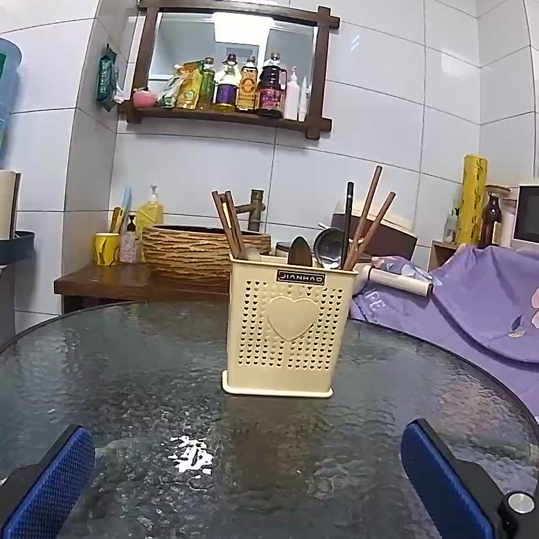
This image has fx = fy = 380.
Across, is the cream plastic utensil holder at (286, 312) bigger than 7 centimeters?
Answer:
yes
Which of the two, the cream plastic utensil holder at (286, 312) or the woven basin at (178, 253), is further from the camera?
Answer:
the woven basin
